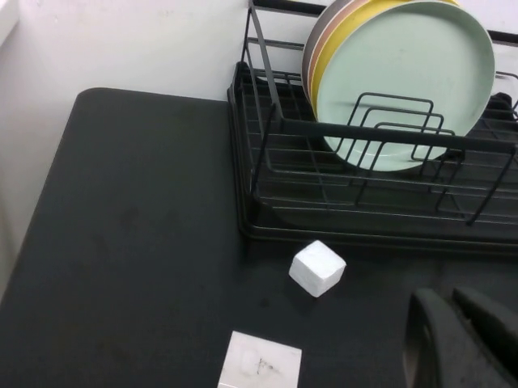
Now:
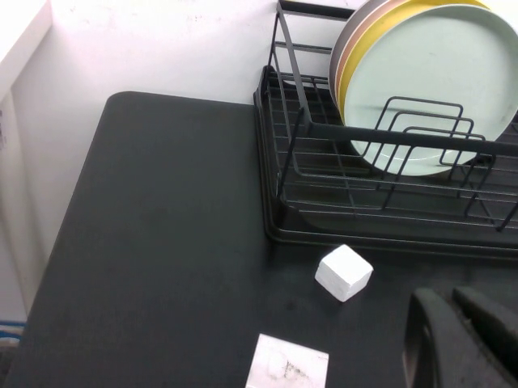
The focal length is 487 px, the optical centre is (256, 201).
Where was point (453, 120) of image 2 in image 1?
[424, 116]
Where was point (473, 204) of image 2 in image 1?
[443, 199]
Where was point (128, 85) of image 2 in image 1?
[98, 81]
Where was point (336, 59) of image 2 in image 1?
[308, 55]
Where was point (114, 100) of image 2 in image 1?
[84, 97]
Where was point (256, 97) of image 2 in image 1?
[230, 93]
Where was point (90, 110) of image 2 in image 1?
[59, 105]
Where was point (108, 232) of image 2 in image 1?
[77, 231]
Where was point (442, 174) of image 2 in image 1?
[413, 169]
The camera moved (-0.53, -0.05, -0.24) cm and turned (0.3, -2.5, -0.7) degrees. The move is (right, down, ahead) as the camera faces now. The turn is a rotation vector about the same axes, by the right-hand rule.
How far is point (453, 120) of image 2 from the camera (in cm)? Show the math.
Match in image 1: (424, 116)
Lens distortion: small
With the camera's turn undone = (424, 116) rotated by (-0.3, 2.5, 0.7) degrees = (449, 119)
Shift in x = 449 − 453 = -4 px, too small to triangulate
Depth by eye ≈ 58.6 cm
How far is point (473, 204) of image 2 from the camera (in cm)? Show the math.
Match in image 1: (443, 199)
Lens distortion: small
With the camera's turn undone = (443, 199) rotated by (-0.3, 2.5, 0.7) degrees = (468, 204)
Shift in x = 468 − 473 = -5 px, too small to triangulate
Depth by eye ≈ 57.5 cm
